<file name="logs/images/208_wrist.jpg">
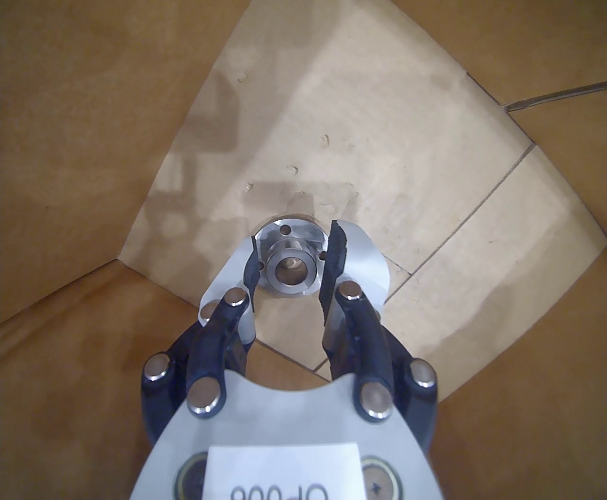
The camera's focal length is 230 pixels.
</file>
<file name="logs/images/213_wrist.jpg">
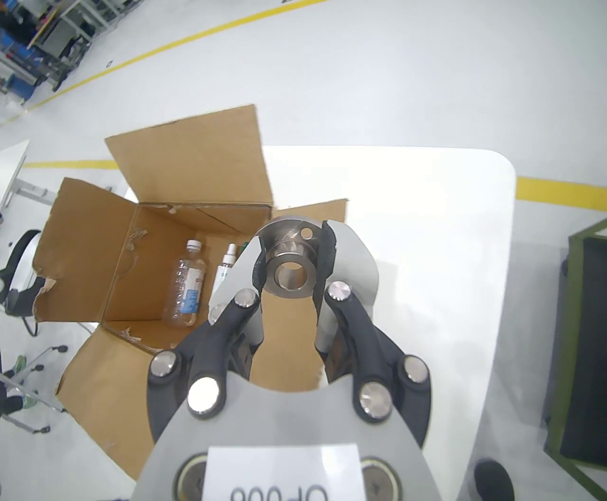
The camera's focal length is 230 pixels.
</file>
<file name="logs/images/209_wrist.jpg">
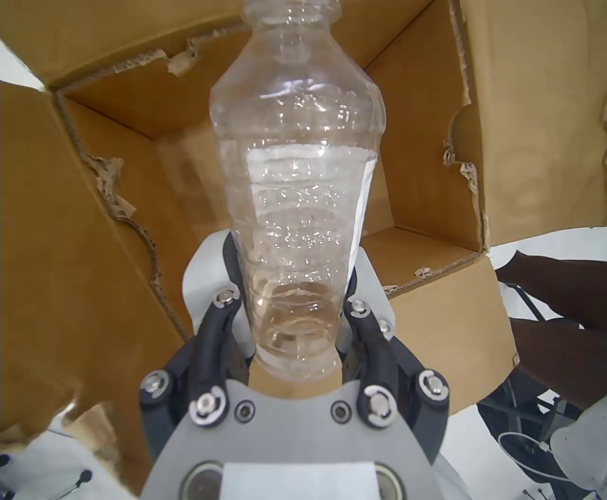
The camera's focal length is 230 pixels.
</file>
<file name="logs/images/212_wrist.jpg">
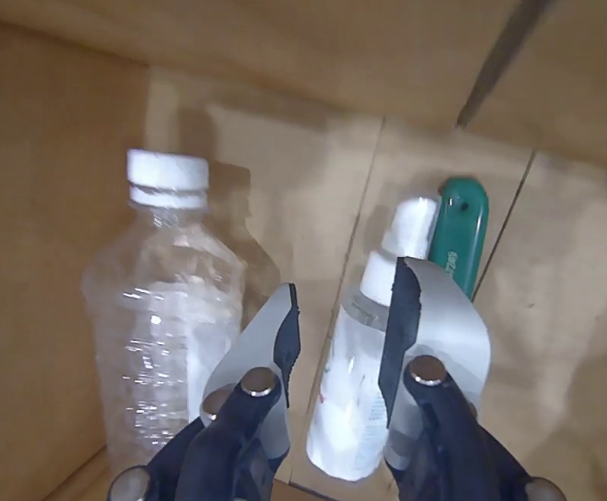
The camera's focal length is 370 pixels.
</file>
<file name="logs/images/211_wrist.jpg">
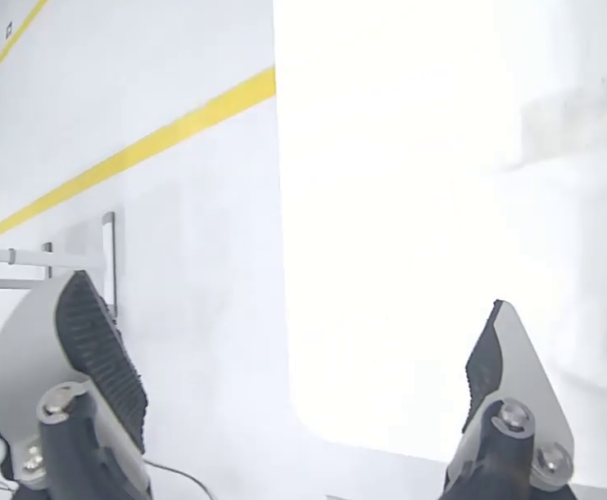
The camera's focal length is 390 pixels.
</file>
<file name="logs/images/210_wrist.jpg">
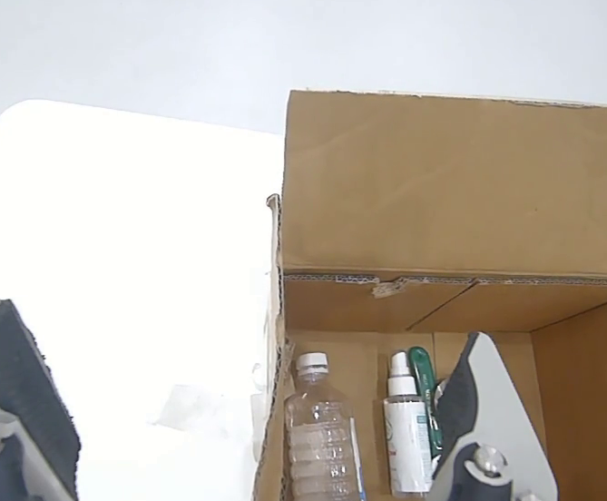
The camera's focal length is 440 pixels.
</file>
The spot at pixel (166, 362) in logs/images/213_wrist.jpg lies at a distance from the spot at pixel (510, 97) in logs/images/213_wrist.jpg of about 58 inches.
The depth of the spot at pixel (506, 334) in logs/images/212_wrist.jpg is 6 inches.
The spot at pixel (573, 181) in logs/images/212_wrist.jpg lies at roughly 5 inches from the camera.
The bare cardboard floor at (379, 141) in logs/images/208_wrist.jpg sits 5 inches from the camera.
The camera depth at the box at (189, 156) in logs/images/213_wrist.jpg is 13 inches.
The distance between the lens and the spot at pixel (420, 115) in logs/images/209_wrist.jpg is 9 inches.
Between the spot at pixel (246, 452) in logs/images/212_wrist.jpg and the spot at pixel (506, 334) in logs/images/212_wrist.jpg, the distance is 5 inches.
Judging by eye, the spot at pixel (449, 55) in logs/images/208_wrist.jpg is 4 inches from the camera.
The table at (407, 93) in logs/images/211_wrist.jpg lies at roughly 14 inches from the camera.
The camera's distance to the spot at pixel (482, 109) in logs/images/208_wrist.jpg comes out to 5 inches.
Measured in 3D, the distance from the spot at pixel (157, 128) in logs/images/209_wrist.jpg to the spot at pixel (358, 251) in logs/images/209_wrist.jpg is 10 inches.
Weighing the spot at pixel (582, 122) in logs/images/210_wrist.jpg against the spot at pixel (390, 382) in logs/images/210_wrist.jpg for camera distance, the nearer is the spot at pixel (582, 122) in logs/images/210_wrist.jpg.
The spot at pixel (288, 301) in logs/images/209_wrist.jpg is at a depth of 4 inches.
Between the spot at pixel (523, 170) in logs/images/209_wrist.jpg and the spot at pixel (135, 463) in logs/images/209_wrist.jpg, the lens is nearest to the spot at pixel (135, 463) in logs/images/209_wrist.jpg.
